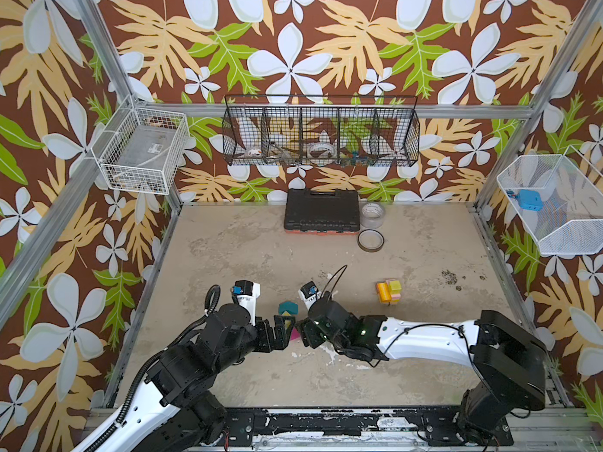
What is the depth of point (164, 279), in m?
1.05
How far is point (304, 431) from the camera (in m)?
0.76
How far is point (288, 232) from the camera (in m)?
1.13
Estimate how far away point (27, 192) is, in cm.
60.0
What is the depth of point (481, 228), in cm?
119.8
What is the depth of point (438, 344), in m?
0.51
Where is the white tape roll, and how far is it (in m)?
(320, 149), 1.003 m
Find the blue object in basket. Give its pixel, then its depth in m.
(528, 200), 0.877 m
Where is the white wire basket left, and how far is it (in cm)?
(141, 150), 87.1 cm
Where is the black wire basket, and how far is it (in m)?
(275, 131), 0.990 m
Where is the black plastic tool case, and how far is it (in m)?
(306, 211), 1.155 m
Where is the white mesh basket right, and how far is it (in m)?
(568, 208), 0.828 m
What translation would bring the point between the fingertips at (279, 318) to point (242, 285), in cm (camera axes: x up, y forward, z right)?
8.8, -8.6, -6.8
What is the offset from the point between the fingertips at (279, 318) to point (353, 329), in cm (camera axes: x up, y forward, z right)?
0.0, -8.4, 15.8
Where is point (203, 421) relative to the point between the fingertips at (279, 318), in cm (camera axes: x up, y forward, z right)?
-18.4, -9.4, -14.3
